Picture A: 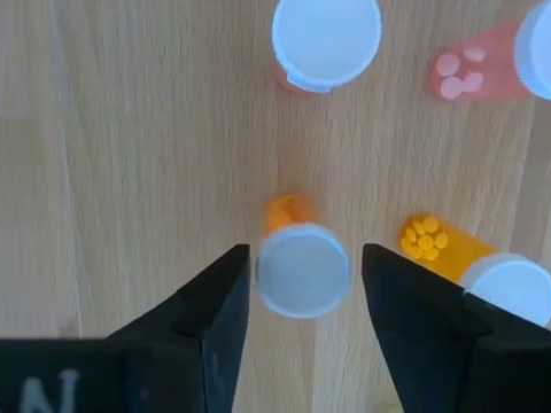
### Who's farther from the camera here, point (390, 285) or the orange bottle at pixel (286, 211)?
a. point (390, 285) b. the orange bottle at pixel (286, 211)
b

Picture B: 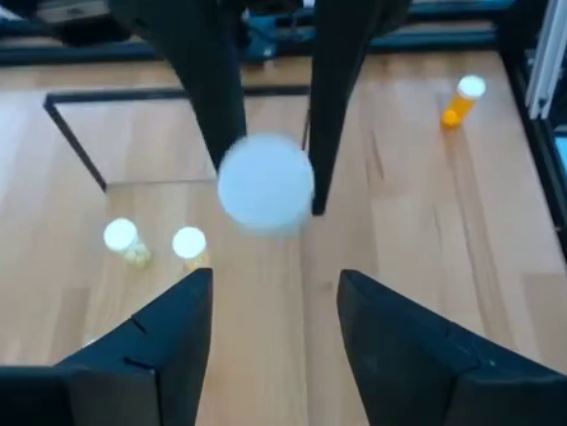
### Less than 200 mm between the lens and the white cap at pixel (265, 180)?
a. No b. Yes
b

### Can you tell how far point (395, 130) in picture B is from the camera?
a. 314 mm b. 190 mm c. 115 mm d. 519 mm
d

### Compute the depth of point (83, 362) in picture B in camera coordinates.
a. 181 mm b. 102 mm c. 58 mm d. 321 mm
c

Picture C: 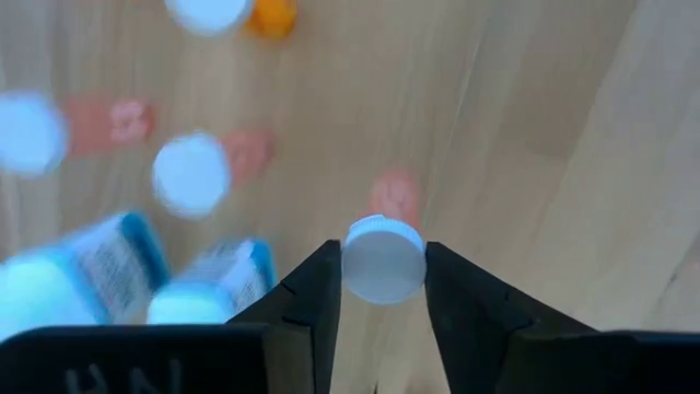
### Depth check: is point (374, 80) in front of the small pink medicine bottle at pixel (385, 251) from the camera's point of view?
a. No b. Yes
a

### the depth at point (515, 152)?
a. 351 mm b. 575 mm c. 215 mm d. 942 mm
c

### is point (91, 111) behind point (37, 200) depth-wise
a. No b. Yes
a

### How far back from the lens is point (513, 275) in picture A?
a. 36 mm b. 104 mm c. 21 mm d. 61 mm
b

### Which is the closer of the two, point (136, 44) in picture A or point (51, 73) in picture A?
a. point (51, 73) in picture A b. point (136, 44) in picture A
b

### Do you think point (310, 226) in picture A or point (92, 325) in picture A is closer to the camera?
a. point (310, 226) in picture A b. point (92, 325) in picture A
a

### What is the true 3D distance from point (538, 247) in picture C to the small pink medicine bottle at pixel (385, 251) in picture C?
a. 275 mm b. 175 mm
b

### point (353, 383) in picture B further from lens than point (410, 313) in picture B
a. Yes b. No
a

